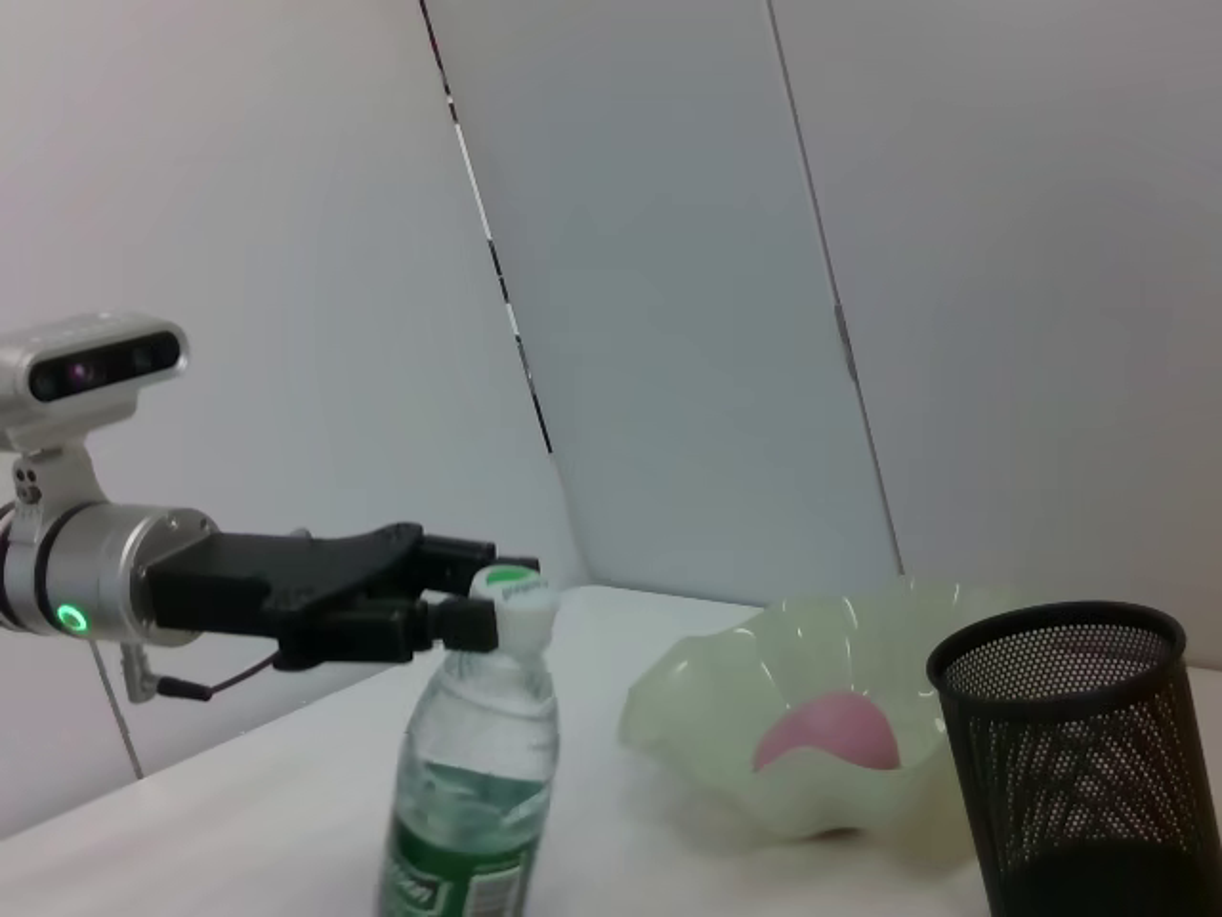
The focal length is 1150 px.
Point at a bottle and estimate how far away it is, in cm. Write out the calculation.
Position in the image: (468, 793)
Opposite edges: (405, 735), (558, 758)
Span in pixels = √((558 − 405)² + (758 − 735)²) = 155 px
Real span ≈ 6.0 cm
Depth = focal length × real span ÷ span in pixels = 1150 × 6.0 ÷ 155 = 44.5 cm
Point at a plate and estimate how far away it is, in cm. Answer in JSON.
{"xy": [709, 717], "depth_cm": 60.7}
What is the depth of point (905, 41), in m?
0.607
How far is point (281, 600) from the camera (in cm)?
43.5
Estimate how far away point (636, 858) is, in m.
0.541
